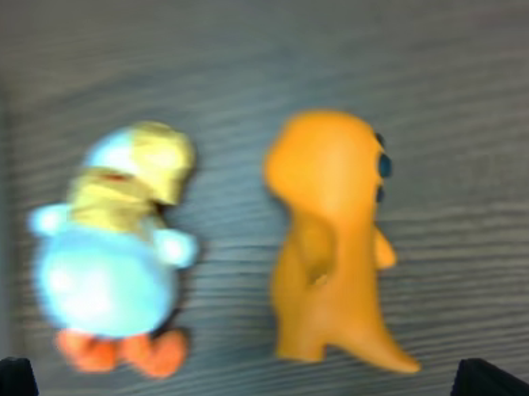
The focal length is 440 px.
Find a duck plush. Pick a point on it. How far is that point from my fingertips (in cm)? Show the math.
Where the fingertips would meet: at (235, 385), depth ≈ 9.5 cm
Duck plush: at (111, 258), depth ≈ 22.0 cm
Ahead = object depth - fingertip depth = 22.0 - 9.5 = 12.5 cm
Right of the fingertips ≈ -6.2 cm
Down from the fingertips ≈ -1.7 cm
Distance = √(ahead² + right² + down²) = √(12.5² + (-6.2)² + (-1.7)²) = 14.1 cm
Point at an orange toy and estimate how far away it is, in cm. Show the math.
Location: (323, 175)
Edges: (323, 110), (347, 350)
Size in the image = √((347 - 323)² + (350 - 110)²) = 241 px
Real size ≈ 12.3 cm
Depth = focal length · real size / size in the image = 440 · 12.3 / 241 = 22.5 cm
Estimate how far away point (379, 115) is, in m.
0.278
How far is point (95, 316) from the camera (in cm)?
22.6
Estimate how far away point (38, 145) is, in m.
0.290
